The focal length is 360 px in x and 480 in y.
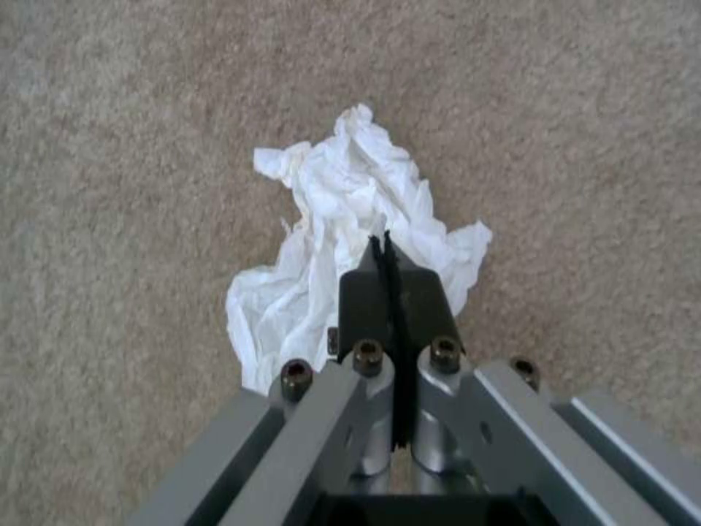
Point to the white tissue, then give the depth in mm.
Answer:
(328, 205), 147 mm

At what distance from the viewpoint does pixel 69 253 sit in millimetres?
190

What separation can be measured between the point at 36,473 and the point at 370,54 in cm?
22.5

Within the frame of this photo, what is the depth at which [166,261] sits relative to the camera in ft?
0.577

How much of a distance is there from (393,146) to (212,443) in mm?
120

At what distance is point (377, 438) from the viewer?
90 mm

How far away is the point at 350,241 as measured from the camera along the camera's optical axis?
143 mm

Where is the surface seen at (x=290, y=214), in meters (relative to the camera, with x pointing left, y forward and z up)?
(0.028, 0.164, 0.017)

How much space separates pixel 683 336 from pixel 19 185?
0.324 m

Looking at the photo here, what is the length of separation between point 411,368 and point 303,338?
0.056 metres

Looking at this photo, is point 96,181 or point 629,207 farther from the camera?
point 96,181

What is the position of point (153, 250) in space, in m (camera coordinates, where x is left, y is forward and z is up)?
(0.100, 0.179, 0.005)

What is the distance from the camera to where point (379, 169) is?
0.143 metres

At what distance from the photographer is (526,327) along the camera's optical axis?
0.135 m

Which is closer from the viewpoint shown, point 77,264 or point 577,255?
point 577,255

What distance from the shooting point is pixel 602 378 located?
0.127m

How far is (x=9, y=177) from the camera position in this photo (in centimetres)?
20.8

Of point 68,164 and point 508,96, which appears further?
point 68,164
